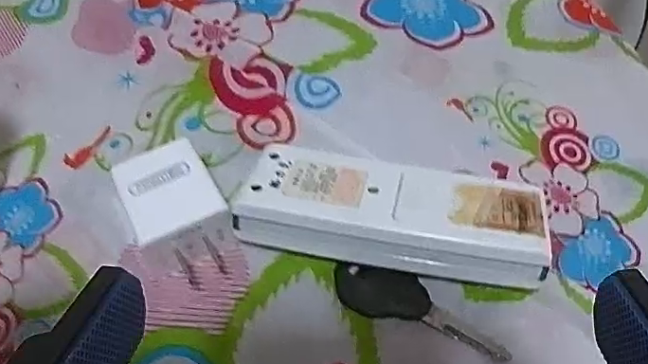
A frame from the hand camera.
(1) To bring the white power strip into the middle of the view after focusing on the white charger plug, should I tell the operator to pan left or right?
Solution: right
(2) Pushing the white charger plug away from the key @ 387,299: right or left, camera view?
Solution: left
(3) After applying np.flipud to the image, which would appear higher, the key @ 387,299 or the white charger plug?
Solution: the key
